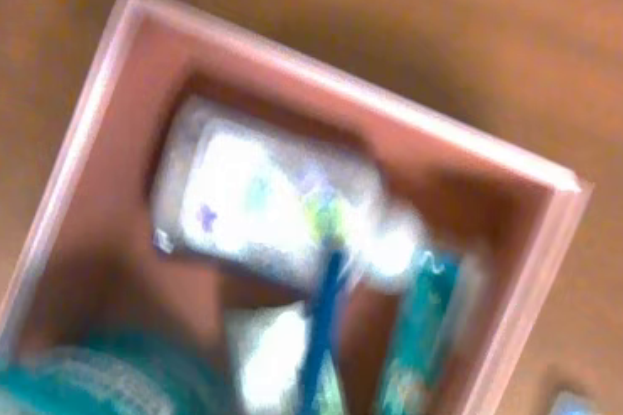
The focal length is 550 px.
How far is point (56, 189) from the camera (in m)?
0.218
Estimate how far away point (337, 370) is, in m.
0.303
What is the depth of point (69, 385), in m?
0.203
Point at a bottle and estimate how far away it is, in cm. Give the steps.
Pixel: (266, 193)
Edge pixels: (158, 167), (419, 245)
Span in pixels = √((419 - 158)² + (245 - 167)²) = 272 px
True span ≈ 13.0 cm
Depth = focal length × true span / span in pixels = 550 × 13.0 / 272 = 26.3 cm
